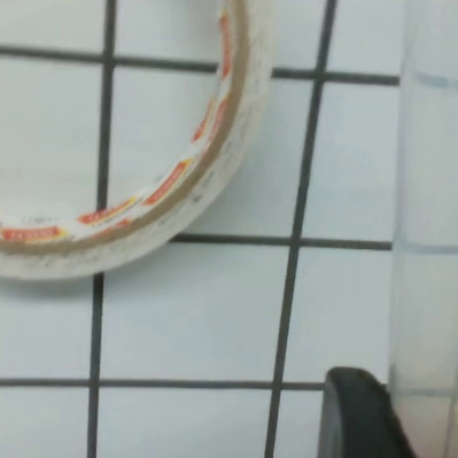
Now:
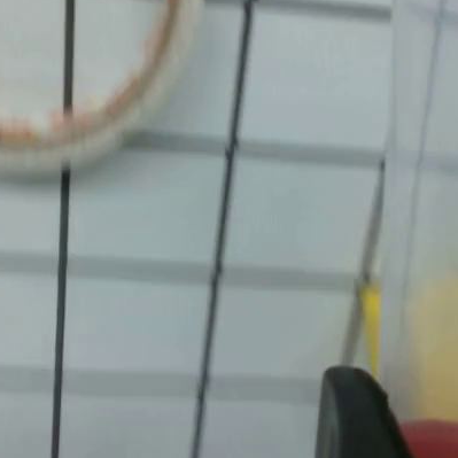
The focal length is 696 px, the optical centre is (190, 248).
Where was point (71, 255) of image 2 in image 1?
[105, 373]
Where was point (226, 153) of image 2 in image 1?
[292, 241]
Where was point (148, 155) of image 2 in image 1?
[195, 247]
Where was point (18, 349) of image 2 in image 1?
out of view
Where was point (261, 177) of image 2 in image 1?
[330, 268]
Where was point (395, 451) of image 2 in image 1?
on the gripper
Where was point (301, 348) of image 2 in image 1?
out of view
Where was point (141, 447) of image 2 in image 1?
out of view
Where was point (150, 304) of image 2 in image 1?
[200, 425]
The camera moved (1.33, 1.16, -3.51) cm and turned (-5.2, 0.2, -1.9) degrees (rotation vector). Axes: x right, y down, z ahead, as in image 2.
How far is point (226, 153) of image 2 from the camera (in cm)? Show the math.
In image 1: (292, 241)
Lens distortion: small
Corrected for the turn = (292, 241) rotated by (5.2, -0.2, 1.9) degrees = (291, 181)
Disparity in x = 291 - 226 = 65 px
Pixels from centre = 291 - 190 = 101 px
Depth = (focal length × move right - pixels from centre × move ahead) / disparity = (696 × 1.33 - 101 × (-3.51)) / 65 = (925.68 - (-354.51)) / 65 = 1280.19 / 65 = 19.7 cm
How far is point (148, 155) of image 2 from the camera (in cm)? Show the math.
In image 1: (195, 247)
Lens distortion: small
Corrected for the turn = (195, 247) rotated by (5.2, -0.2, 1.9) degrees = (194, 184)
Disparity in x = 194 - 148 = 46 px
Pixels from centre = 194 - 190 = 4 px
Depth = (focal length × move right - pixels from centre × move ahead) / disparity = (696 × 1.33 - 4 × (-3.51)) / 46 = (925.68 - (-14.04)) / 46 = 939.72 / 46 = 20.4 cm
